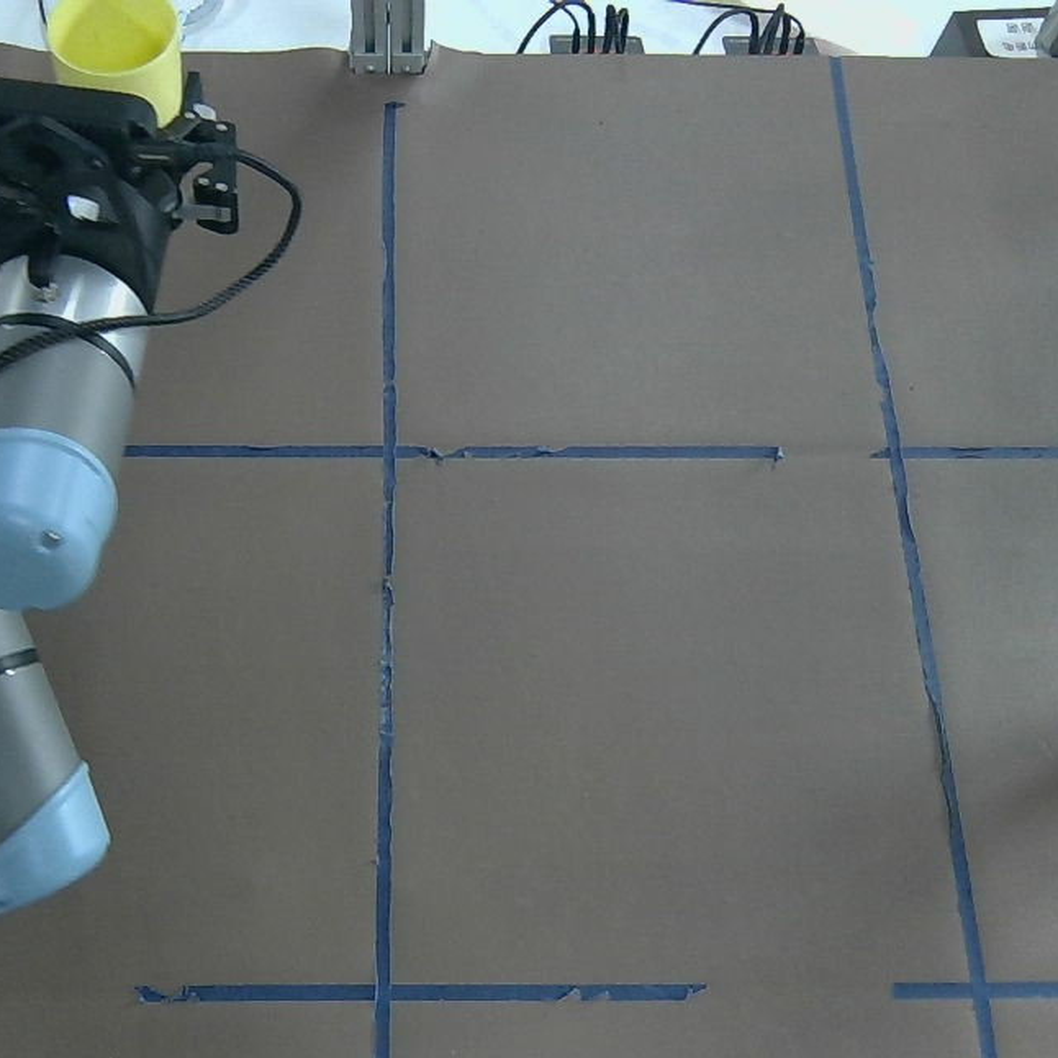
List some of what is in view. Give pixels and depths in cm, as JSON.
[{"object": "aluminium frame post", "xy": [387, 36], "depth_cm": 99.3}]
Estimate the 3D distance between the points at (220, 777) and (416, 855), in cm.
14.8
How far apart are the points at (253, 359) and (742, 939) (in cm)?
57.0
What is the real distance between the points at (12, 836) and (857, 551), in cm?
63.8
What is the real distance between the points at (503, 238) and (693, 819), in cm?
50.5
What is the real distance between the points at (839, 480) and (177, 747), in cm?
54.3
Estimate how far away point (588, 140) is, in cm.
101.0
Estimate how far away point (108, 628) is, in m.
0.847
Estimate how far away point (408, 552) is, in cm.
86.4
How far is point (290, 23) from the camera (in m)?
1.195
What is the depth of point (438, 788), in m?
0.801
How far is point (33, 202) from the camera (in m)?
0.504
